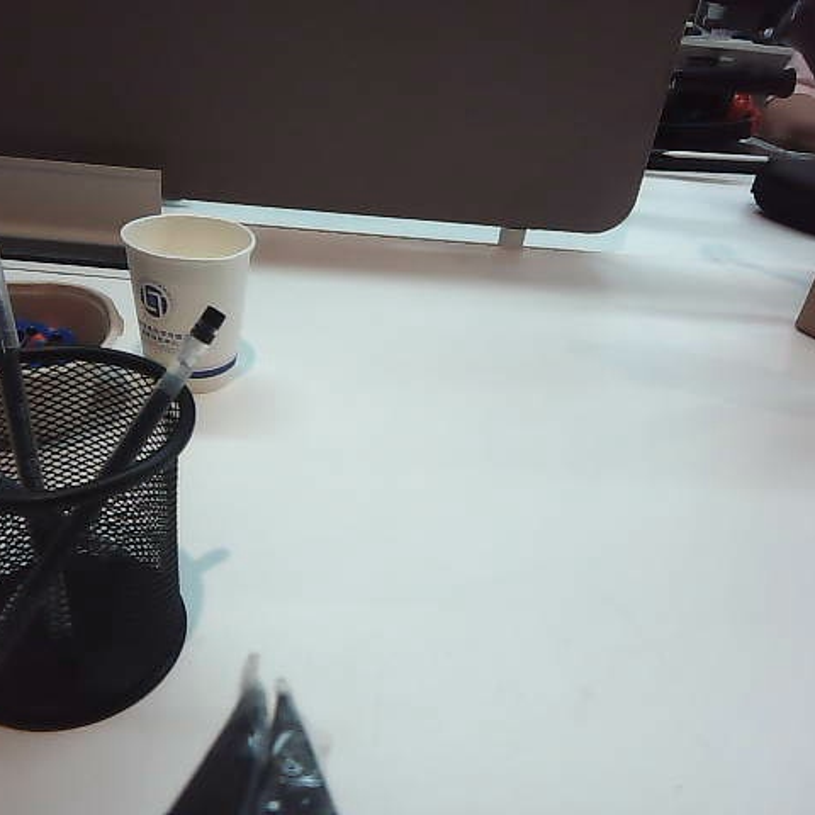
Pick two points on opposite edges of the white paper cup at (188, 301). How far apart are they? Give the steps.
Actual size ≈ 5.8 cm
Opposite edges: (133, 293), (241, 310)
Size in pixels = sqrt((241 - 133)^2 + (310 - 293)^2) = 109 px
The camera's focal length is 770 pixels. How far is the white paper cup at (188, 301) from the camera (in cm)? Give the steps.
Distance from the camera = focal length * actual size / size in pixels = 770 * 5.8 / 109 = 41.0 cm
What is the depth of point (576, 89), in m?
0.645
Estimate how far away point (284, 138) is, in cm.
66.7
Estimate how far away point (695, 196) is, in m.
0.959
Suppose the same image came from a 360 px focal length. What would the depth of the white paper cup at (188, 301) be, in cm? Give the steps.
Distance from the camera = focal length * actual size / size in pixels = 360 * 5.8 / 109 = 19.2 cm
